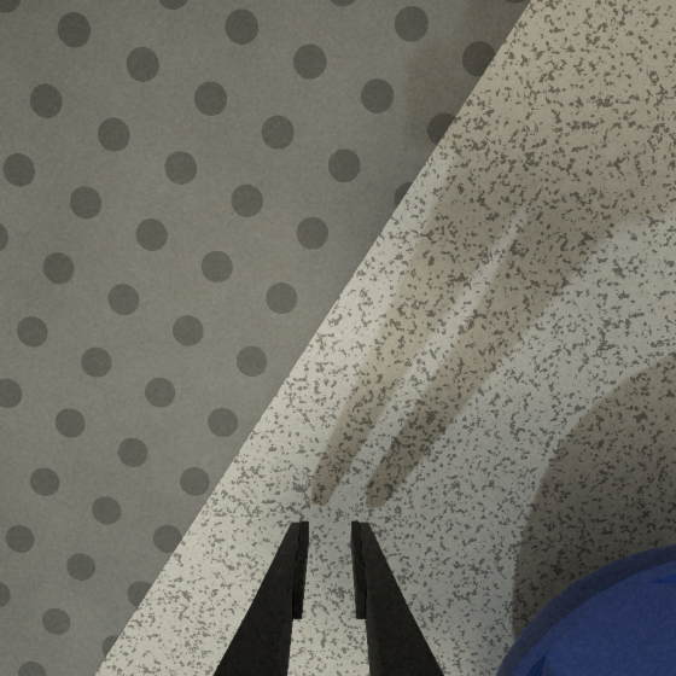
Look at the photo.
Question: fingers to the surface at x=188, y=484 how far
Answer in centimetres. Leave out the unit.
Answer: 4.4

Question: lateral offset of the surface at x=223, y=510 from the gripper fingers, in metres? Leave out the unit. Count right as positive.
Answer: -0.031

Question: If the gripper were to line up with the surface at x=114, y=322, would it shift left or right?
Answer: left

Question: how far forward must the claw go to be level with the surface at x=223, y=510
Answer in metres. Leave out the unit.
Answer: 0.007

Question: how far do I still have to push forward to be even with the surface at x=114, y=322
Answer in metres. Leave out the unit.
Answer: 0.010

